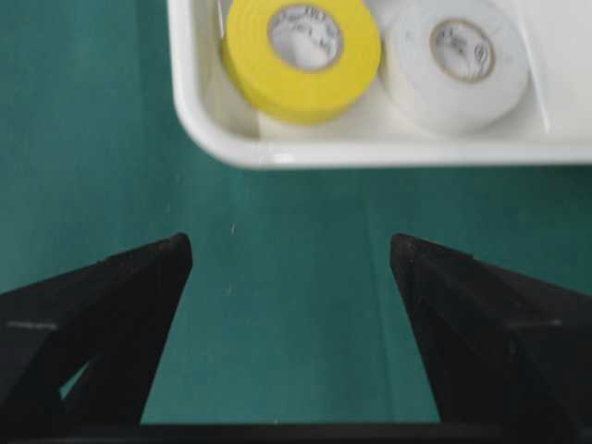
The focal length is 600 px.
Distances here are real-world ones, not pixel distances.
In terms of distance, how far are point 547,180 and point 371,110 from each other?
0.338ft

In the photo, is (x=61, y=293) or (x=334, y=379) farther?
(x=334, y=379)

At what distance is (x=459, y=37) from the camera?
0.314 metres

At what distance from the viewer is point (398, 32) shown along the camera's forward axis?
0.298 metres

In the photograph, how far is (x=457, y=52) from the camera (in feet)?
1.042

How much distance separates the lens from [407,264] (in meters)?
0.144

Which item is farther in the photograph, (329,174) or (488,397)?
(329,174)

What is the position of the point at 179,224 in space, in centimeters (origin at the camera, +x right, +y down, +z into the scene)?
(-4.9, -0.3, 26.4)

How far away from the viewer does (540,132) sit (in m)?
0.322

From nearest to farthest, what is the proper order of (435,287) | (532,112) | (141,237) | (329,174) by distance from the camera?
1. (435,287)
2. (141,237)
3. (329,174)
4. (532,112)

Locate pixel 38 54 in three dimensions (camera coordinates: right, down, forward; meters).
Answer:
(-0.114, -0.080, 0.270)

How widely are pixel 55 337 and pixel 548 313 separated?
0.234 ft

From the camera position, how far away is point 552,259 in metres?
0.306

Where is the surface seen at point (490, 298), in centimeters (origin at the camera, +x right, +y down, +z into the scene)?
(3.2, 1.1, 9.8)

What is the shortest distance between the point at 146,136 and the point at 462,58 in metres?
0.169

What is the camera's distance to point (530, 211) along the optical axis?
0.311 meters

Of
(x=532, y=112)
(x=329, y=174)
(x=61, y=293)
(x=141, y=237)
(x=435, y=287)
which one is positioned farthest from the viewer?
(x=532, y=112)

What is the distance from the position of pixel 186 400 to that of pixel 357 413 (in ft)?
0.241

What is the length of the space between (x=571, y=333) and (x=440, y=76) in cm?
23.3

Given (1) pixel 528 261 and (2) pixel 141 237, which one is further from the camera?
(1) pixel 528 261

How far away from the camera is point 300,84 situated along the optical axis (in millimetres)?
274

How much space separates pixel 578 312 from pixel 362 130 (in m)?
0.217

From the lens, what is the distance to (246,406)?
0.249 m
